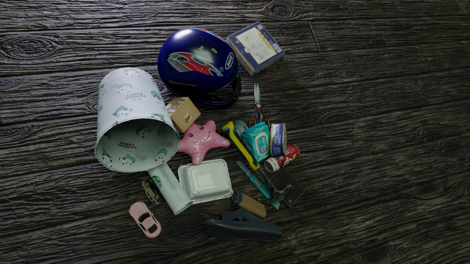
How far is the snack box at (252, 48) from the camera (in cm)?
137.7
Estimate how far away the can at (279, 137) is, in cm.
121.8
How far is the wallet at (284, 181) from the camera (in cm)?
121.3
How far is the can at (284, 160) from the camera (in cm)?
122.8
